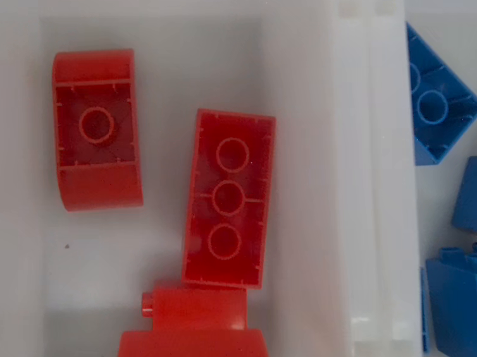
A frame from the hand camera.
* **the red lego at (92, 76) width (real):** 32mm
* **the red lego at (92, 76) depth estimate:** 171mm
